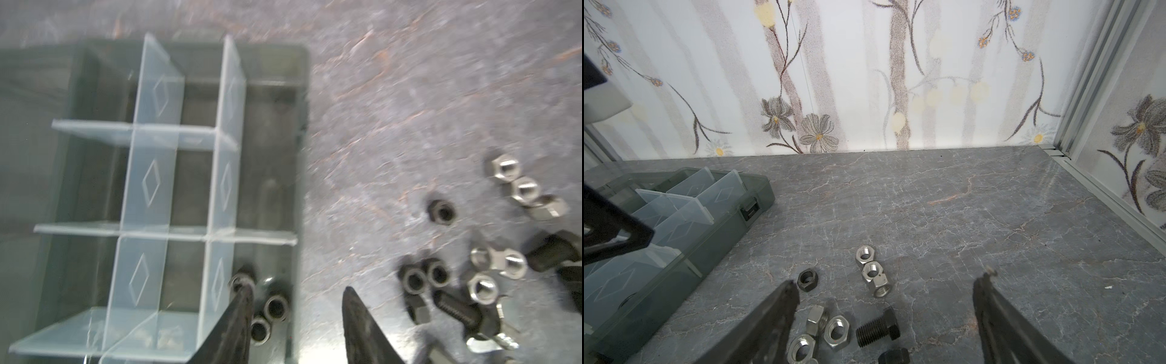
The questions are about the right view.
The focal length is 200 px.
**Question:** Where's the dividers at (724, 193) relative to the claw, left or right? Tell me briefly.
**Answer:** left

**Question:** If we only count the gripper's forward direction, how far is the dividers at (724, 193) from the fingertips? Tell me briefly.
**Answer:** About 22.6 centimeters, forward only.

